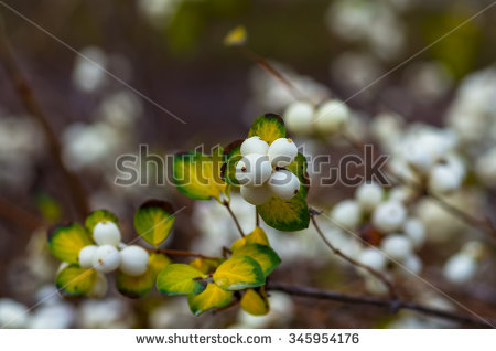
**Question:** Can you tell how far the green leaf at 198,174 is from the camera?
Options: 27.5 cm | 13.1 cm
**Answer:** 27.5 cm

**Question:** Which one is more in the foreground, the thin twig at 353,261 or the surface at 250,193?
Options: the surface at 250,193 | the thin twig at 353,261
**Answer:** the surface at 250,193

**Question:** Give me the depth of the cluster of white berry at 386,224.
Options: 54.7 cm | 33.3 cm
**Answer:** 33.3 cm

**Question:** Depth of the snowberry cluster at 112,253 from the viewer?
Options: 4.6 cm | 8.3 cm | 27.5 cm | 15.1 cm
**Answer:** 27.5 cm

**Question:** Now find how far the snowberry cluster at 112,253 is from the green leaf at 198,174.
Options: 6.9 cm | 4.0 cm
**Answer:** 4.0 cm

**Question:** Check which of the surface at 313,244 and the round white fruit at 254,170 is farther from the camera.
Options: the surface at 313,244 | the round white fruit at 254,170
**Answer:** the surface at 313,244

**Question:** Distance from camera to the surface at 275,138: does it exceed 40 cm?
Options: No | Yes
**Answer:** No

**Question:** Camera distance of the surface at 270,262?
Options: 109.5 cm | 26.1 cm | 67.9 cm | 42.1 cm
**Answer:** 26.1 cm

